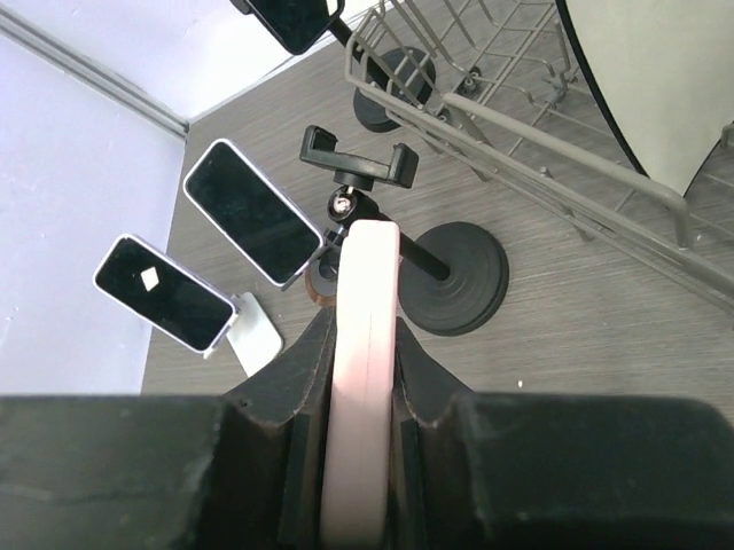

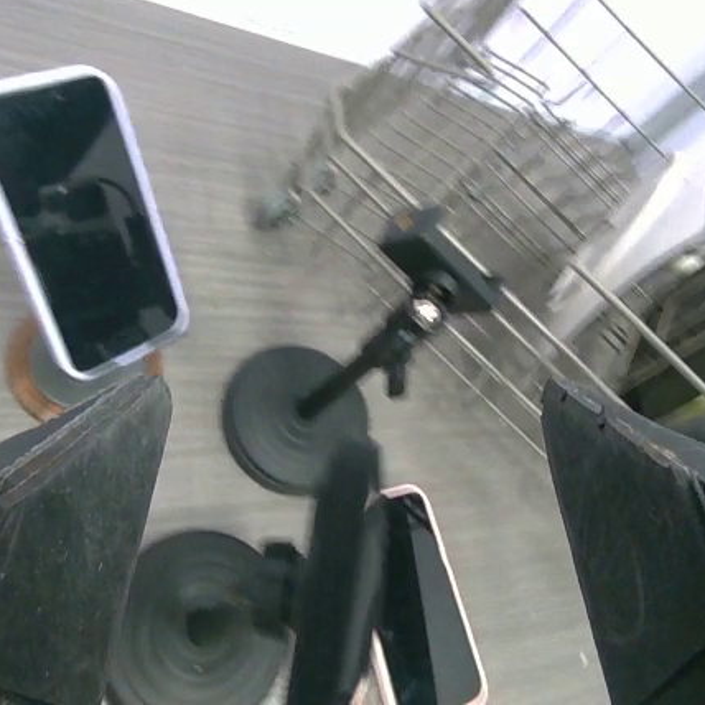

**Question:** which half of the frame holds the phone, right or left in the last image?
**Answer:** left

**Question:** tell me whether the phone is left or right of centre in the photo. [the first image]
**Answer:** left

